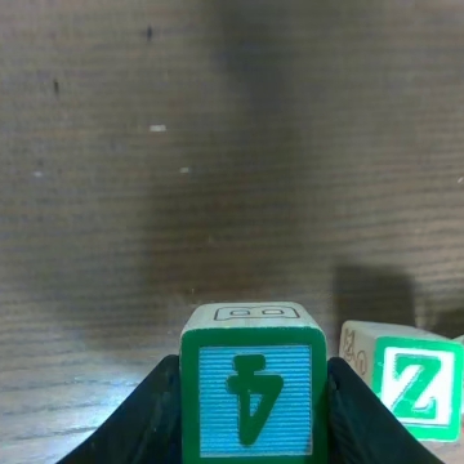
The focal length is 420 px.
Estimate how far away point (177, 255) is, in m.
0.149
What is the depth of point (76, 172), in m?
0.146
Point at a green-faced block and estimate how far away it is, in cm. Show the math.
Location: (254, 348)
Endpoints: (182, 383), (325, 383)
Apparent span = 325 - 182 = 143 px
True span ≈ 2.9 cm
Depth = focal length * true span / apparent span = 420 * 2.9 / 143 = 8.5 cm
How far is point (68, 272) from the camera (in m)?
0.144
